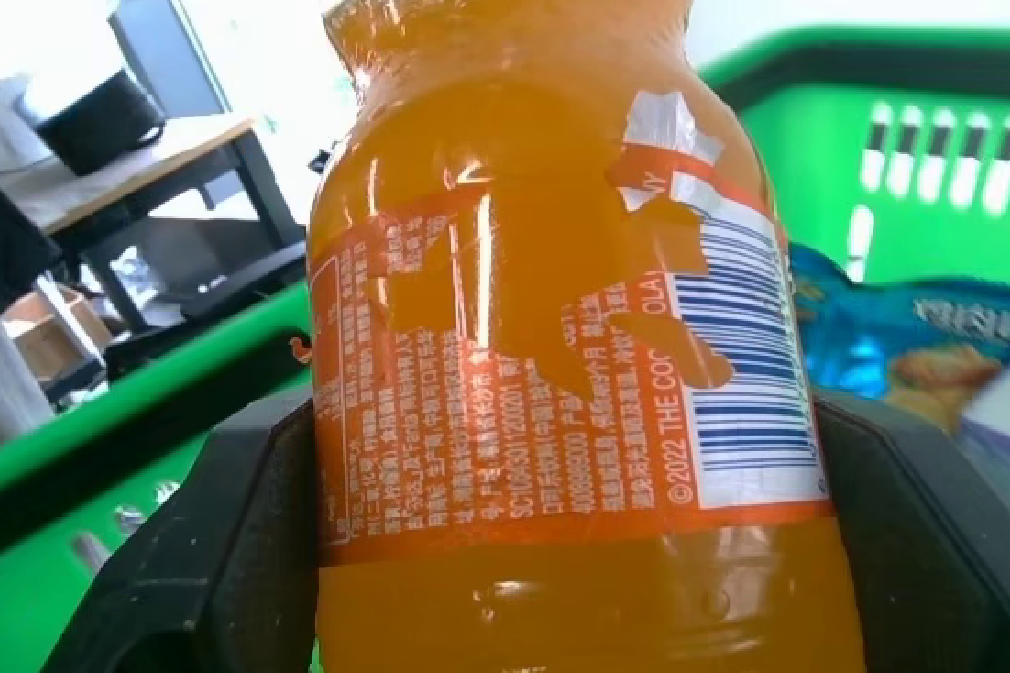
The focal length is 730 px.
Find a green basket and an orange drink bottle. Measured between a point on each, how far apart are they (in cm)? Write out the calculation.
Green basket: pixel (943, 94), depth: about 26.9 cm
Orange drink bottle: pixel (556, 296), depth: about 7.3 cm
Gap across the image: about 18.8 cm
Depth gap = 26.9 - 7.3 = 19.6 cm
Straight-line distance = sqrt(gap across the image^2 + depth gap^2) = sqrt(18.8^2 + 19.6^2) = 27.2 cm
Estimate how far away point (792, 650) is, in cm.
7.0
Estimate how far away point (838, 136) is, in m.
0.309
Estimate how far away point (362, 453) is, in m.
0.077
